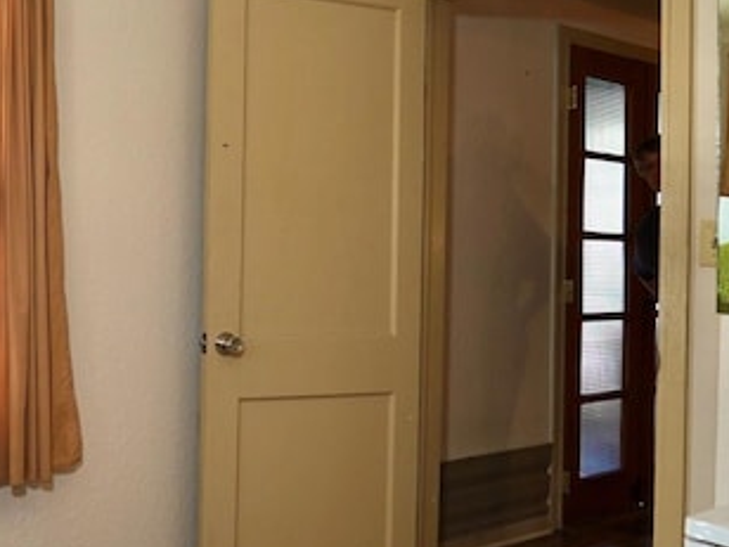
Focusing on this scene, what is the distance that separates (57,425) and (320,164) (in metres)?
1.20

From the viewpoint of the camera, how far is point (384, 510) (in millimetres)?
3635

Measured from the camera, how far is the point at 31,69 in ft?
9.24

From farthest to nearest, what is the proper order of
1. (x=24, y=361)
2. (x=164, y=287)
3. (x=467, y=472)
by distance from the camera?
1. (x=467, y=472)
2. (x=164, y=287)
3. (x=24, y=361)

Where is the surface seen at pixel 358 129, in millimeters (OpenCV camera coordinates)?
(-24, -490, 3524)

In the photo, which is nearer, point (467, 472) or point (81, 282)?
point (81, 282)

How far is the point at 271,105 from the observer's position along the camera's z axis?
3333mm

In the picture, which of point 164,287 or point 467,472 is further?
point 467,472

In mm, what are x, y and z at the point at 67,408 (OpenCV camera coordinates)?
(-860, 391, 2943)

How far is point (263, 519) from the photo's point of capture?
3368 millimetres

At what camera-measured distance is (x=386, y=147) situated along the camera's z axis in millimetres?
3596

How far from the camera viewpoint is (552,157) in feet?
15.9

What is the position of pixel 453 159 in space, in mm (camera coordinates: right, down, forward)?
(361, -472, 4345)

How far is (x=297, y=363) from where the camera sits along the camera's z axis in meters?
3.40

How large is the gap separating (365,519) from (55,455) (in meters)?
1.15

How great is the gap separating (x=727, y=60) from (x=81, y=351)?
194 cm

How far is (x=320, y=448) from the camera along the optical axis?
137 inches

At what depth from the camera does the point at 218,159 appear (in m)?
3.24

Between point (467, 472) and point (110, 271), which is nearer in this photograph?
point (110, 271)

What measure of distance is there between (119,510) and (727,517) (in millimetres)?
1938

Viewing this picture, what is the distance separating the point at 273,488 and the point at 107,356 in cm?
70

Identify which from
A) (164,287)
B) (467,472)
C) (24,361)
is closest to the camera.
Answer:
(24,361)

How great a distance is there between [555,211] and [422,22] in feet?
4.87
